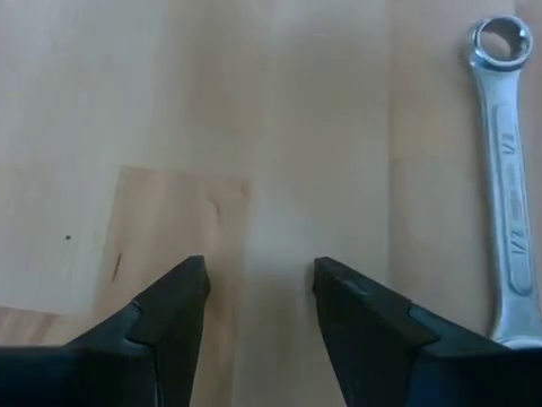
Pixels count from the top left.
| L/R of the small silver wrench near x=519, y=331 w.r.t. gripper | right |
